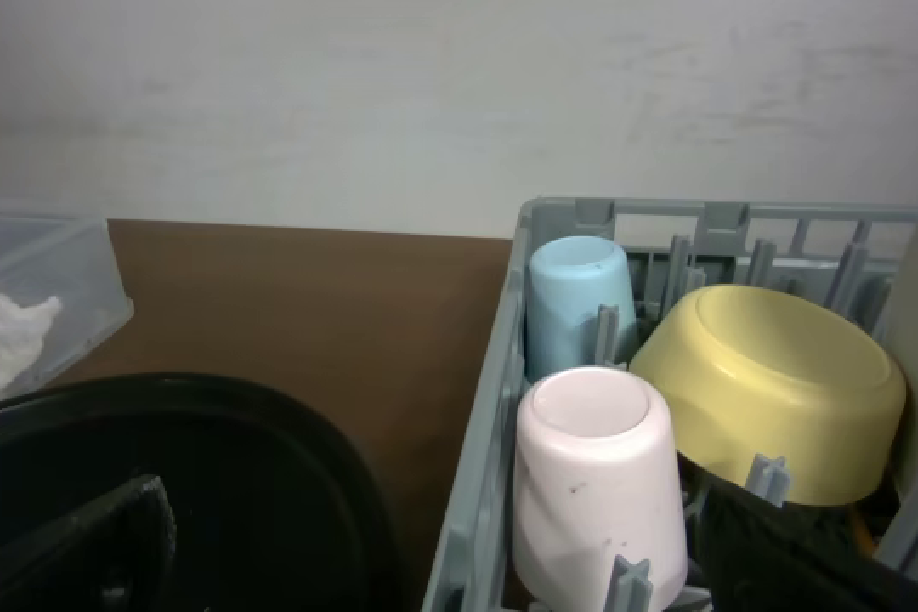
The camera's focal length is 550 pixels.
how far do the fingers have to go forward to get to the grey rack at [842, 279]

11.1in

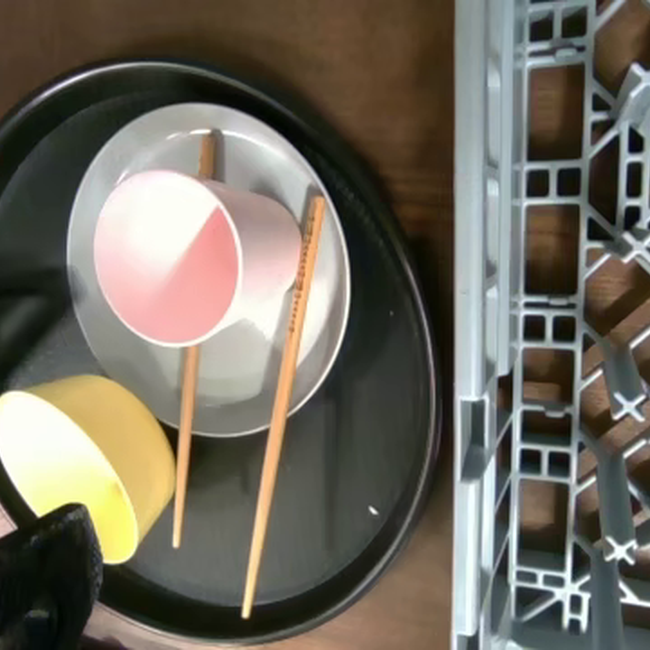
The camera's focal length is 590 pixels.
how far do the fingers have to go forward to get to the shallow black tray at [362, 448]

8.1in

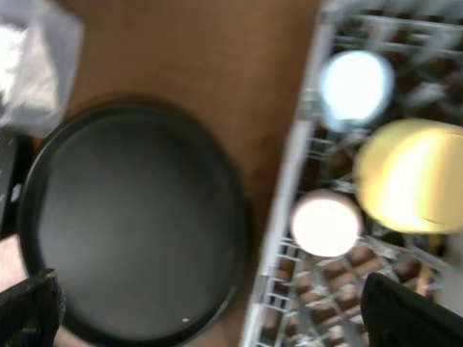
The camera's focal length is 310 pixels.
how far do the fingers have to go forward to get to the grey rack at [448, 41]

12.5in

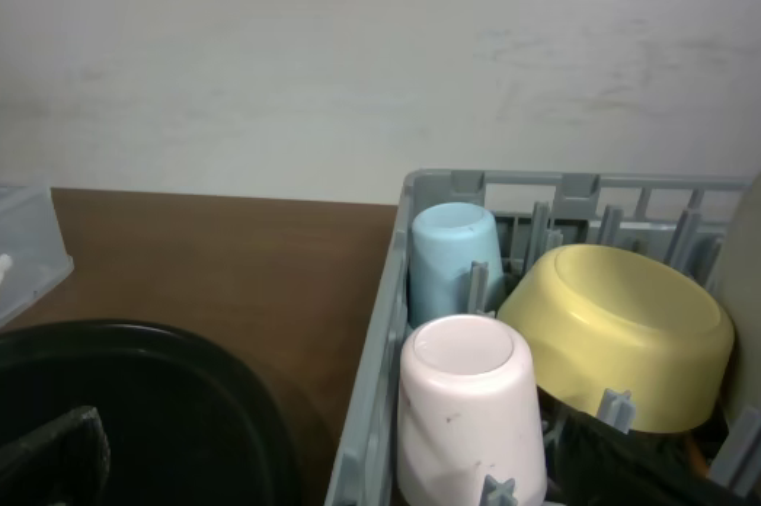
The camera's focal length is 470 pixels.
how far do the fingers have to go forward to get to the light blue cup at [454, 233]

8.8in

